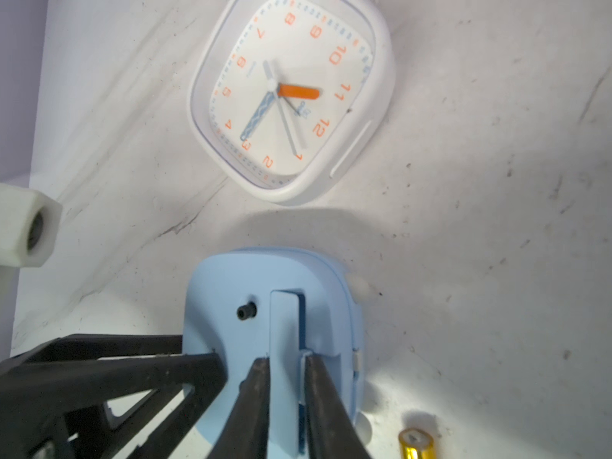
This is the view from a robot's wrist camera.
### Need to know if the spot at pixel x=479, y=78 is further from the camera than the spot at pixel x=93, y=265. Yes or no?
No

### In this picture, how far from the camera is the spot at pixel x=420, y=292, in mm?
125 millimeters

### does the spot at pixel x=485, y=86 exceed 200 millimeters in distance from the camera
Yes or no?
No

### depth from camera for the spot at pixel x=339, y=248
Give it in mm.
142 millimeters

### The spot at pixel x=485, y=86 from the spot at pixel x=420, y=292, distance, in mm?
89 millimeters

### How far back from the lens is the spot at pixel x=106, y=347, in mm?
134 millimeters

### Work out how far the spot at pixel x=324, y=215 is from the camera's viewpoint. Give it in mm.
147 millimeters

